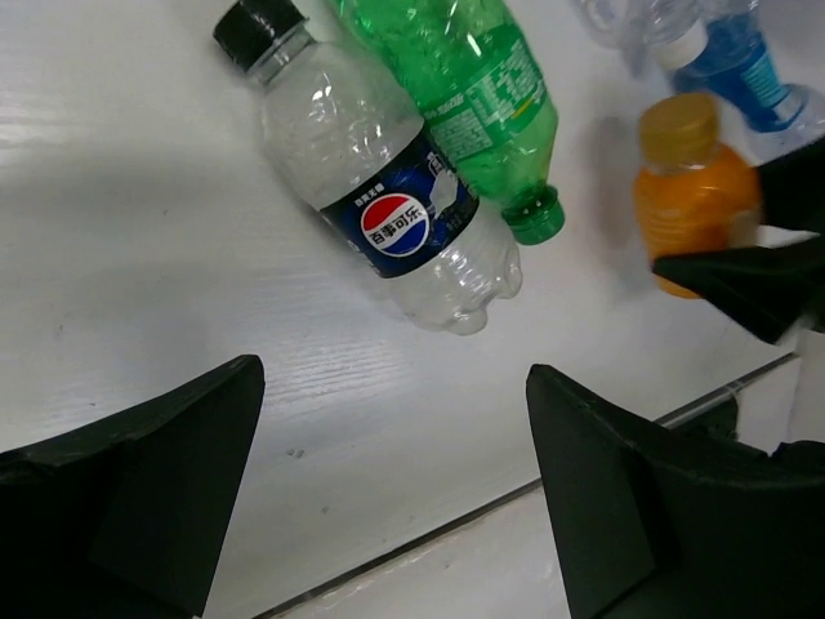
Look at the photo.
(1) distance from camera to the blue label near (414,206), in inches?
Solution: 7.5 in
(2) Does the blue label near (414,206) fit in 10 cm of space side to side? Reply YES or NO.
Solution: YES
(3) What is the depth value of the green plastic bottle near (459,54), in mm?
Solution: 193 mm
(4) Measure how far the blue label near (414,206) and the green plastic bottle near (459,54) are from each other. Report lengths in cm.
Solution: 6.2 cm
